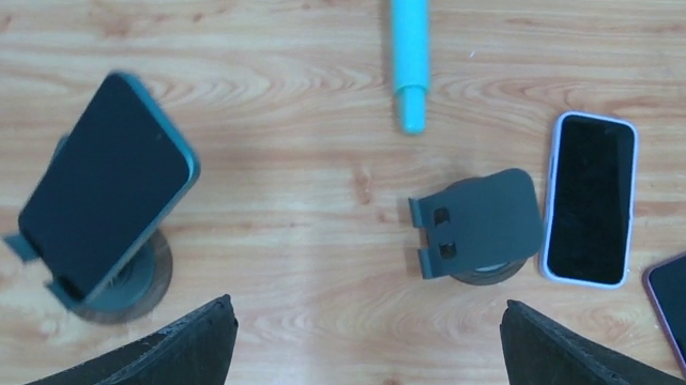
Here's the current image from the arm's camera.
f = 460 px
Question: Relative to the teal pen at column 409, row 67, how far left/right, up/down and forward/back is the phone stand at column 478, row 218, using the camera's directions? No need to be exact.
Answer: 5 cm to the right / 13 cm down / 3 cm back.

Question: Is the phone stand at column 478, row 218 narrower than a width of 7 cm?
Answer: Nope.

